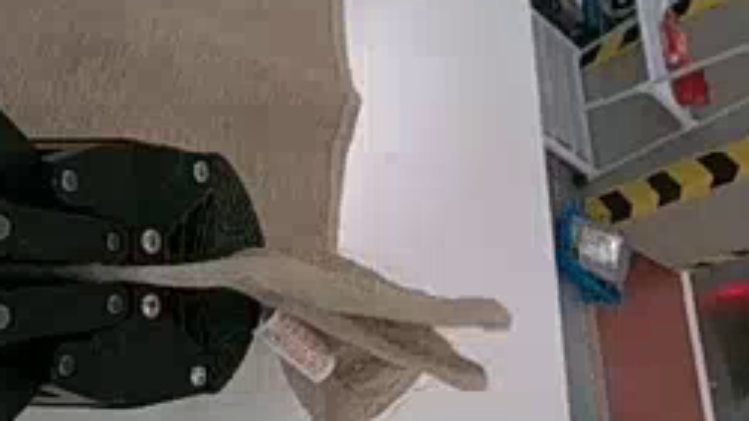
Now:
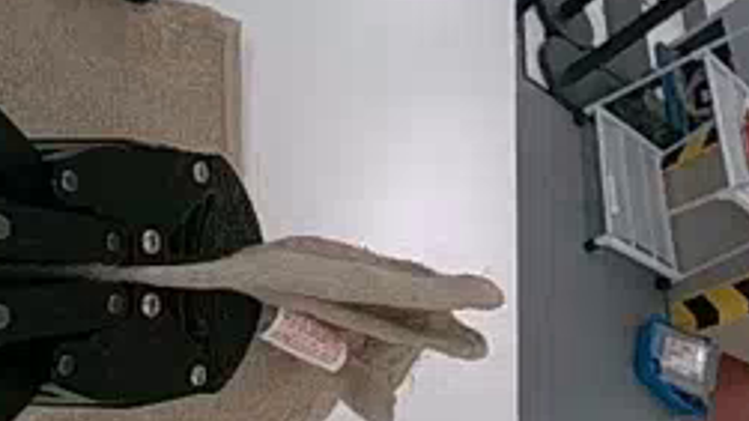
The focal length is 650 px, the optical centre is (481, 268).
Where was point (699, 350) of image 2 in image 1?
[613, 241]
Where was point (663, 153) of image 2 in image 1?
[581, 52]
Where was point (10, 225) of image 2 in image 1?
on the gripper
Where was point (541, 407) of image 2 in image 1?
hidden
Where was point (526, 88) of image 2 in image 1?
out of view
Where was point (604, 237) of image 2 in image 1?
hidden
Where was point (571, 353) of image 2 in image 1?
hidden
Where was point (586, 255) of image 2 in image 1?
hidden
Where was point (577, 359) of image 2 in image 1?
hidden
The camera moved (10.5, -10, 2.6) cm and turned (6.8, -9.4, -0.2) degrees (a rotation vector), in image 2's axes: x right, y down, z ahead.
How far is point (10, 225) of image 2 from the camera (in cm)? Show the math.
Match in image 1: it moves with the camera, so can't triangulate
Depth: about 11.8 cm
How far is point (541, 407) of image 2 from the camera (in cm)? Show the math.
Match in image 1: hidden, so can't triangulate
Depth: about 169.5 cm
